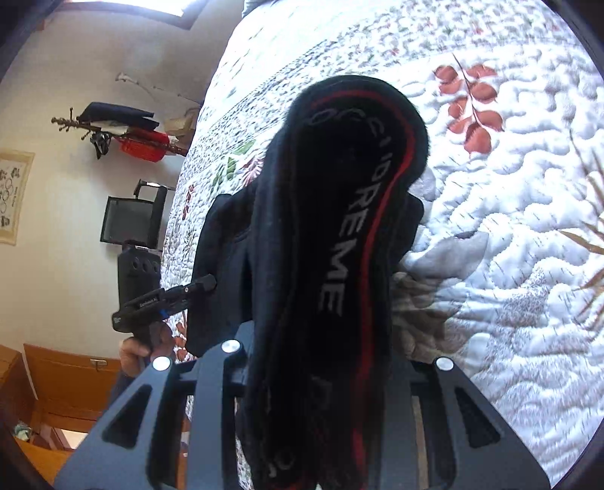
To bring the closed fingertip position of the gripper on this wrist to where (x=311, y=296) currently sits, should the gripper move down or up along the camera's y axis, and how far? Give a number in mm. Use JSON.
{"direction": "up", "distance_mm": 20}

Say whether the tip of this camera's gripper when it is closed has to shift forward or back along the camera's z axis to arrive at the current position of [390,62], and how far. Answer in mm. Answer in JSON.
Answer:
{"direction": "forward", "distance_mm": 35}

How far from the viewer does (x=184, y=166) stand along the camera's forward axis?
2.280 feet

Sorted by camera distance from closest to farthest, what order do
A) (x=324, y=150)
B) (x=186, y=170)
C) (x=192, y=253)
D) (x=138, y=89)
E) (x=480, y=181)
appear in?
(x=324, y=150)
(x=480, y=181)
(x=192, y=253)
(x=186, y=170)
(x=138, y=89)

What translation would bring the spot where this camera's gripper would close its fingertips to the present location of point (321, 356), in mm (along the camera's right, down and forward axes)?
(5, 2, -55)

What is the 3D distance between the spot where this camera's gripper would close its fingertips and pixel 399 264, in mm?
64

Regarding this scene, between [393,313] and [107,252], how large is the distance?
234.0cm

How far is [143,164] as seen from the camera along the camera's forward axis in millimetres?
1742

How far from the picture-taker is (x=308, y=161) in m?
0.07

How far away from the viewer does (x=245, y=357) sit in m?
0.08

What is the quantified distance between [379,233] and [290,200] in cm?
3.1

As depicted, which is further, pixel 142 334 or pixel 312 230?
pixel 142 334

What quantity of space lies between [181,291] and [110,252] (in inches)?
82.59

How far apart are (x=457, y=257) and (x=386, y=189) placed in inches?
2.83

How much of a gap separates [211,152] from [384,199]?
52.6 cm

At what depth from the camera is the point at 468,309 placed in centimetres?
9.8

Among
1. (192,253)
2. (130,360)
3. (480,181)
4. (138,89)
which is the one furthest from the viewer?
(138,89)

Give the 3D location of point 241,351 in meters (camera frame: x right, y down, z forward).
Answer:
(-0.025, 0.041, 0.082)

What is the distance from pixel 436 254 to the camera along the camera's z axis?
118 millimetres

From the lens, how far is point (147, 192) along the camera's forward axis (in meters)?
1.72

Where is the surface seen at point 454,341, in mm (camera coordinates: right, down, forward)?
(83, 52, 99)

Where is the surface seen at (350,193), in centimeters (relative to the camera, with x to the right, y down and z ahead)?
(1.6, -1.9, 7.7)

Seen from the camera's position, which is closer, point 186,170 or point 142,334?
point 142,334

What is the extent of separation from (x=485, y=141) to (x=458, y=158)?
0.02 meters

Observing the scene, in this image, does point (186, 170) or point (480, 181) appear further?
point (186, 170)

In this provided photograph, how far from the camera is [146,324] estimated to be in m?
0.23

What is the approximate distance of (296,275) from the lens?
7.6 cm
